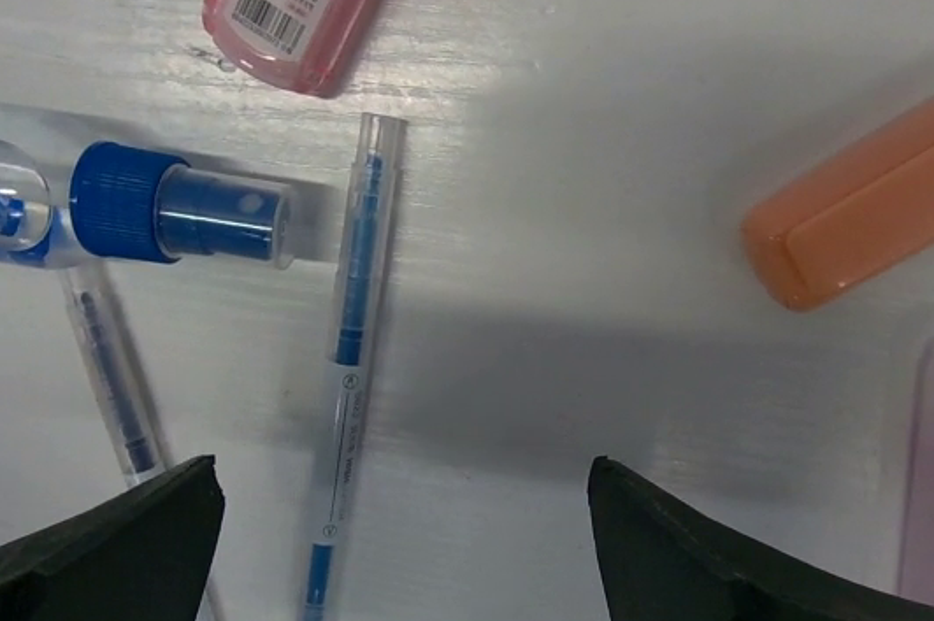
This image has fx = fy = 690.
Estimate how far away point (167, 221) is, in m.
0.132
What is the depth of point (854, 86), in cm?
12.9
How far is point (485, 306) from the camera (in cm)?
15.3
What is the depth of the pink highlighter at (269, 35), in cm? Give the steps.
Actual span ≈ 2.9 cm
Edge pixels: (211, 35), (366, 35)
Span in pixels = 366 − 211 = 155 px
Distance = focal length × actual span / span in pixels = 690 × 2.9 / 155 = 12.9 cm
